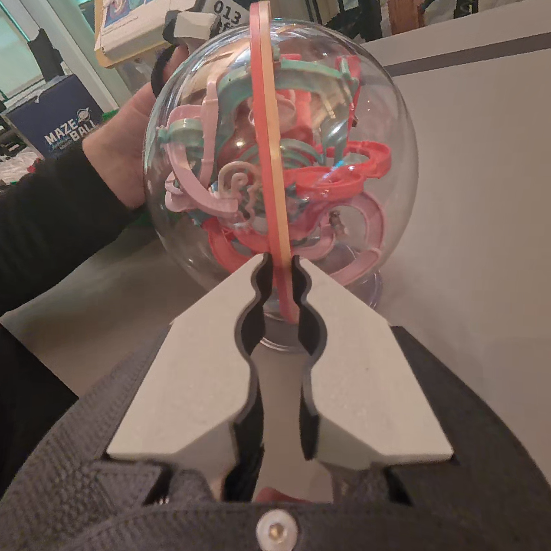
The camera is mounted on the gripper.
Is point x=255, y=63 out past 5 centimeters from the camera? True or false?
true

